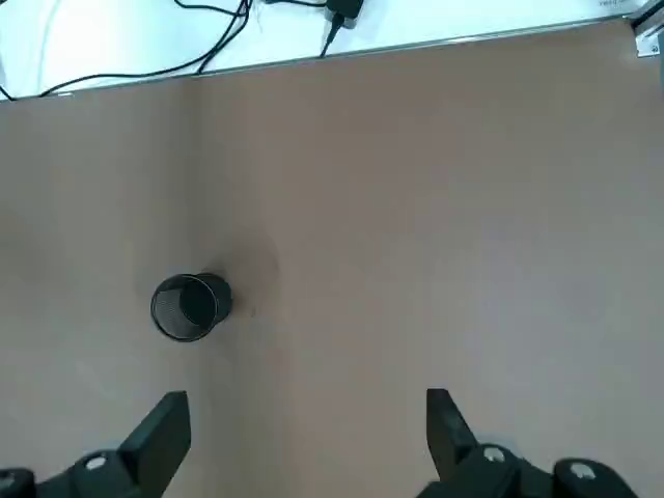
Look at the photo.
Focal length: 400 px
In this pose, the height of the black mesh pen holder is 8.2 cm.
